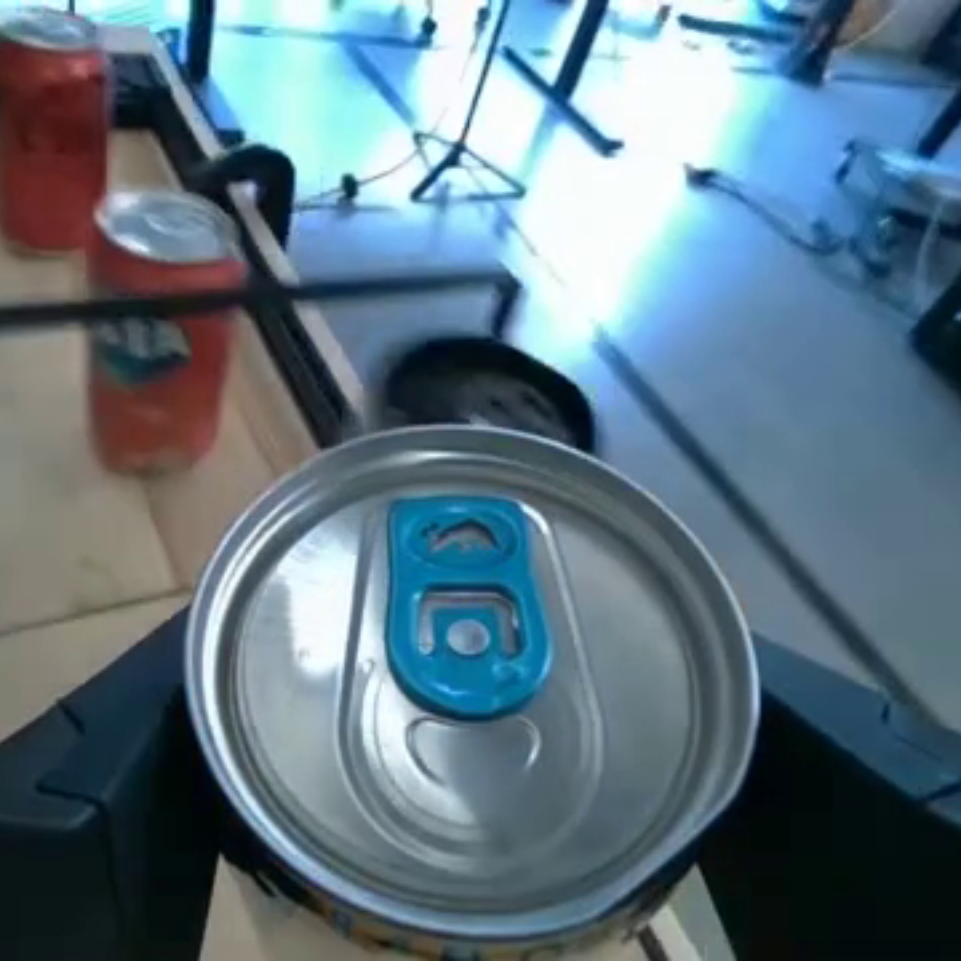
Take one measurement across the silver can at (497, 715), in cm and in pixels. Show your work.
True size ~ 5.3 cm
Edges: (239, 521), (687, 858)
Apparent size = sqrt((687 - 239)**2 + (858 - 521)**2) = 561 px
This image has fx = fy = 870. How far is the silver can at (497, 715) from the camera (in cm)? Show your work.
Depth = focal length * true size / apparent size = 870 * 5.3 / 561 = 8.2 cm
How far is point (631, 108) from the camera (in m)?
3.37
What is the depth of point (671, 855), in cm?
7.3
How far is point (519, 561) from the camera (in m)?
0.09
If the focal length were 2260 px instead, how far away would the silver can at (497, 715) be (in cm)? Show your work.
Depth = focal length * true size / apparent size = 2260 * 5.3 / 561 = 21.4 cm
